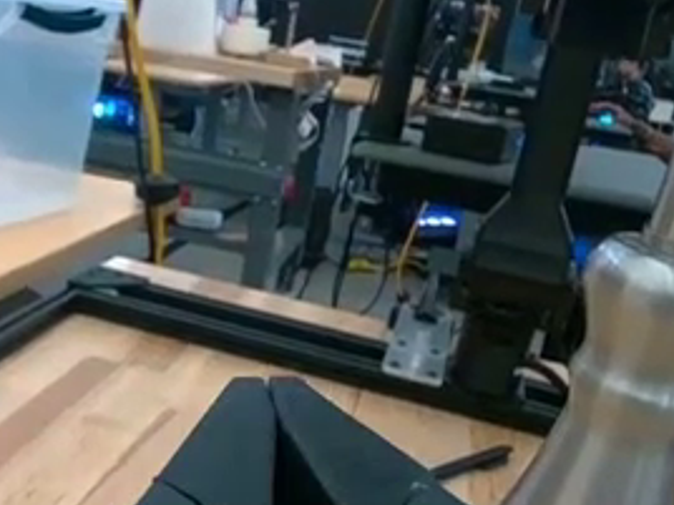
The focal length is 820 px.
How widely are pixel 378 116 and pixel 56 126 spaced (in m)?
0.474

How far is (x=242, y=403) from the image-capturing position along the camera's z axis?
0.311 feet

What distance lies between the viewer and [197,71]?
2.298 m

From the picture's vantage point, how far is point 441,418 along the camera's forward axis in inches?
28.27

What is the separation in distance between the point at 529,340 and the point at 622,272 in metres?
0.492

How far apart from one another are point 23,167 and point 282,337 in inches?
14.04

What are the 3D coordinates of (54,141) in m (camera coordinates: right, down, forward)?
(-0.320, -0.126, 0.888)

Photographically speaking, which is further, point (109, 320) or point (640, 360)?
point (109, 320)

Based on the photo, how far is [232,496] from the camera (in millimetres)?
70

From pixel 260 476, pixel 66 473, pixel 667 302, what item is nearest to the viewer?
pixel 260 476

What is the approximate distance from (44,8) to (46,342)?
332 millimetres

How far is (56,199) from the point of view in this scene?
3.118 feet

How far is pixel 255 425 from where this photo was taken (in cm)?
8.8

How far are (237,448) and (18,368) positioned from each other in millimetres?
633

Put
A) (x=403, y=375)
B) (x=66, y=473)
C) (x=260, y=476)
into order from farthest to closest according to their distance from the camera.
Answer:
(x=403, y=375) > (x=66, y=473) > (x=260, y=476)

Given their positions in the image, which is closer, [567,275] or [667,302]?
[667,302]

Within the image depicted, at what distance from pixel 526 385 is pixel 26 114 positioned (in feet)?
1.859

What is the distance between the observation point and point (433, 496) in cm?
7.4

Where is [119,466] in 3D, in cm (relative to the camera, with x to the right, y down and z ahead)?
(-15.3, 15.0, 55.0)

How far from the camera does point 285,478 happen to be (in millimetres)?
84

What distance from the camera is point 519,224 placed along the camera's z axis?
2.145ft

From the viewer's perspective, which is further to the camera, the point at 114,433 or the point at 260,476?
the point at 114,433

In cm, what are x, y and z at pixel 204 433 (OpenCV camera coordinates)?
(-1.4, 1.9, 8.5)
